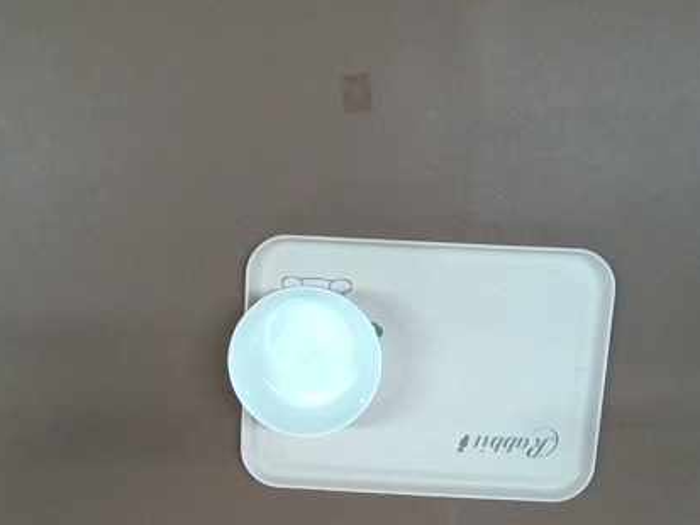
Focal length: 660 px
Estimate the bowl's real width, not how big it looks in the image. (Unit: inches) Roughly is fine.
5 inches

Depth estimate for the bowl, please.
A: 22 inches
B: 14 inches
A

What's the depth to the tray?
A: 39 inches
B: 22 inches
B

